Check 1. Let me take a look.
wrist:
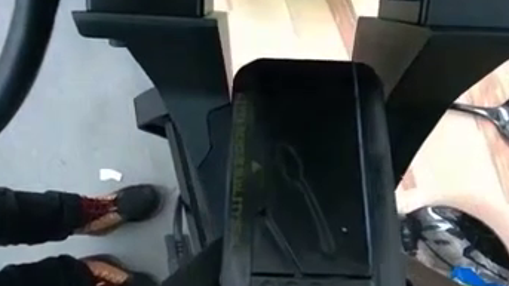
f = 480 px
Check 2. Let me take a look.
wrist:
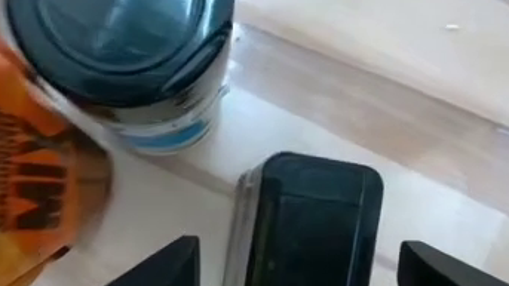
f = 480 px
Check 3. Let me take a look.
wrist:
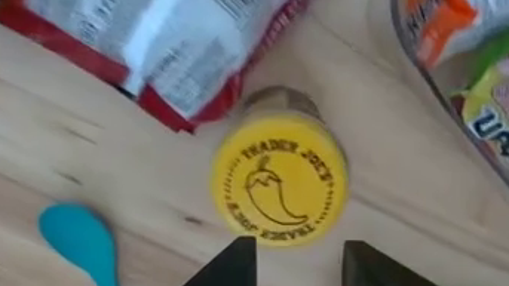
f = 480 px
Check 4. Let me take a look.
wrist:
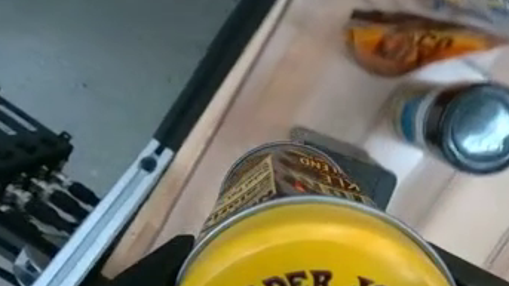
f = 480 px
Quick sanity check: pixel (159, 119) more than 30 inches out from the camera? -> Yes.
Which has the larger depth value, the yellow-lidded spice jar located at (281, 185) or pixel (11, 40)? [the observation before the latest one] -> Of the yellow-lidded spice jar located at (281, 185) and pixel (11, 40), the one sitting further away is pixel (11, 40).
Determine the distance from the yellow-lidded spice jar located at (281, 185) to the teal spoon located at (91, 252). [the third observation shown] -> The actual distance between the yellow-lidded spice jar located at (281, 185) and the teal spoon located at (91, 252) is close to 6.8 inches.
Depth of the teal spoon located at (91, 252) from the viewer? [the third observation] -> The teal spoon located at (91, 252) appears at a camera distance of 11.3 inches.
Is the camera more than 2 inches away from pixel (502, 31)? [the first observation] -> Yes.
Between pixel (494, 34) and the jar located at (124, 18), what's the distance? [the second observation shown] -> The distance separating pixel (494, 34) and the jar located at (124, 18) is roughly 7.5 inches.
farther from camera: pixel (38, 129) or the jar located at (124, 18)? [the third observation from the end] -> Between the jar located at (124, 18) and pixel (38, 129), the one that lies farther from the camera is pixel (38, 129).
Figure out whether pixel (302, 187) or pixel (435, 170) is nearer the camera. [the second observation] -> The nearer to the camera, of pixel (435, 170) and pixel (302, 187), is pixel (302, 187).
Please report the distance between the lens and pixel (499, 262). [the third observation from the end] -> Measured from the camera, pixel (499, 262) is 8.3 inches away.
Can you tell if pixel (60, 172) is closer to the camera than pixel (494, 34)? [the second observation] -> Yes.
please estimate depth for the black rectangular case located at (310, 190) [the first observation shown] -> The black rectangular case located at (310, 190) has a depth from the camera of 3.3 inches.
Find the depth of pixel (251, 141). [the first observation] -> The distance between the camera and pixel (251, 141) comes out to 3.5 inches.
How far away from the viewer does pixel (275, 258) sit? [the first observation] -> In camera coordinates, pixel (275, 258) has a depth of 3.1 inches.
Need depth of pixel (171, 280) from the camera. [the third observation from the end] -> Measured from the camera, pixel (171, 280) is 3.1 inches away.
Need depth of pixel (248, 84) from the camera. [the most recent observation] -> Pixel (248, 84) lies at roughly 13.3 inches from the camera.
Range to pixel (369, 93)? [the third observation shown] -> Relative to the camera, pixel (369, 93) sits at a depth of 10.5 inches.
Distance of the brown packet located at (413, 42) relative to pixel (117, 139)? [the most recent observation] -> Measured point to point, pixel (117, 139) and the brown packet located at (413, 42) are 41.9 inches apart.
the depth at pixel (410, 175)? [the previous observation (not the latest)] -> The distance between the camera and pixel (410, 175) comes out to 10.9 inches.
